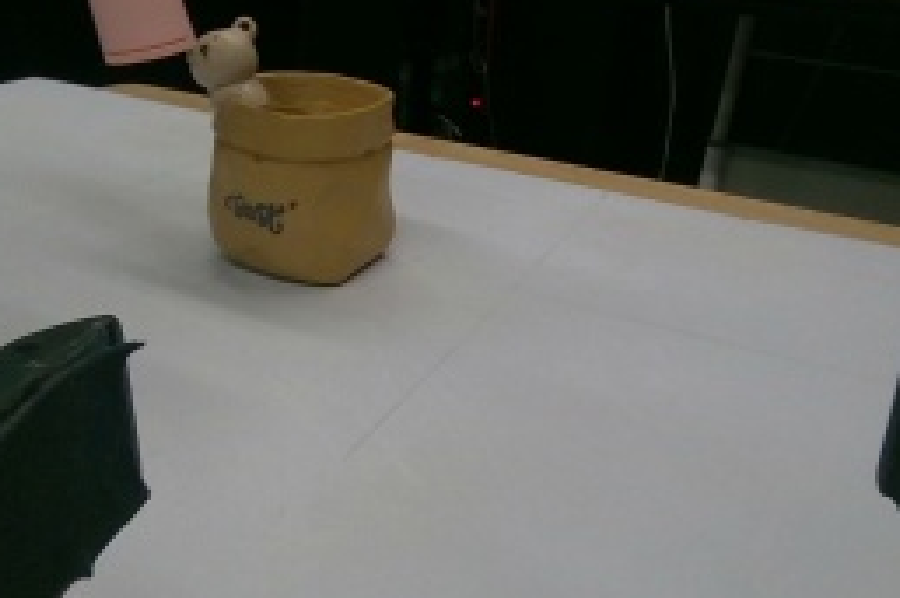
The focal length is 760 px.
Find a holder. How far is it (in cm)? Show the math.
Position in the image: (299, 176)
Edge pixels: (211, 178), (390, 178)
Span in the image = 390 - 211 = 179 px
Physical span ~ 7.7 cm
Distance from the camera = focal length * physical span / span in the image = 760 * 7.7 / 179 = 32.7 cm
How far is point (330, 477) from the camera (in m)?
0.229
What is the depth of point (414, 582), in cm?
19.5
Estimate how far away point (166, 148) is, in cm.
49.9
